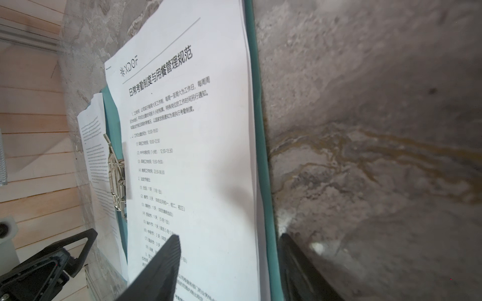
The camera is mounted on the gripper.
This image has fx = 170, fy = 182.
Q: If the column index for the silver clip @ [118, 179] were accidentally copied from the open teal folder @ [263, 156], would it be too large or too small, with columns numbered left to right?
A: too large
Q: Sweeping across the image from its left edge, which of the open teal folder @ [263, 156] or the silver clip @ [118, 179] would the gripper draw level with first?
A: the silver clip
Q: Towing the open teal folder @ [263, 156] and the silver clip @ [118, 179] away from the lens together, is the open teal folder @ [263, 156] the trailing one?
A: yes
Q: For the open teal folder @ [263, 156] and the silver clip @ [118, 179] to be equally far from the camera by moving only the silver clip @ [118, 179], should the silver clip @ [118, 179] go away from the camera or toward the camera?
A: toward the camera
